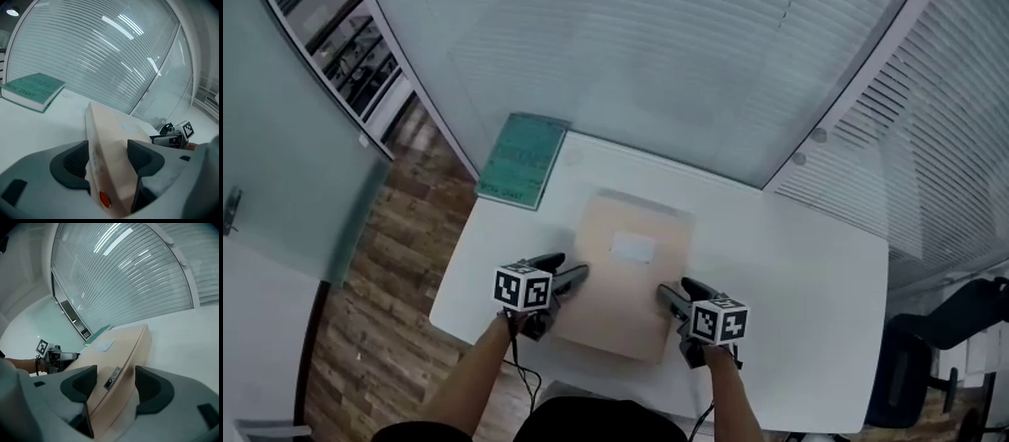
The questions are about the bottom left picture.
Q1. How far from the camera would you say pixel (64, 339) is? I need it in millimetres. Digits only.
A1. 1529

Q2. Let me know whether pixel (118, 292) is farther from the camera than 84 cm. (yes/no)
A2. No.

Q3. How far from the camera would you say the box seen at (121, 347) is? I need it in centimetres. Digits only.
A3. 13.4

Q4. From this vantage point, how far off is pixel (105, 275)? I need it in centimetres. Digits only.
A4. 33.0

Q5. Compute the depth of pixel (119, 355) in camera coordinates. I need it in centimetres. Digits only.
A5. 12.2

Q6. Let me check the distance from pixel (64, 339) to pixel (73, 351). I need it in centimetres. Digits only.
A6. 39.6

